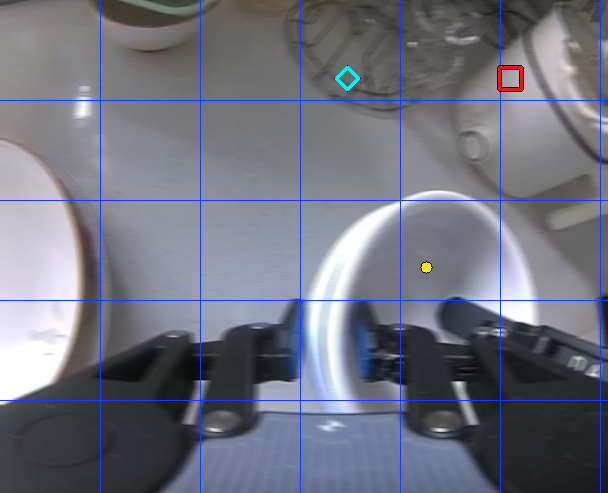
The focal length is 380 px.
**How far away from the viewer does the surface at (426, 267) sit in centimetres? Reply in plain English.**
18.5 cm.

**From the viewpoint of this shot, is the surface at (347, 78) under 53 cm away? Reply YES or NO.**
YES.

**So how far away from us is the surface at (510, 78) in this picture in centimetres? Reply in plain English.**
The surface at (510, 78) sits about 31.3 cm away.

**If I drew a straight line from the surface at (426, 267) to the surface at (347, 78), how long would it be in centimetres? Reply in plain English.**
roughly 25.5 cm

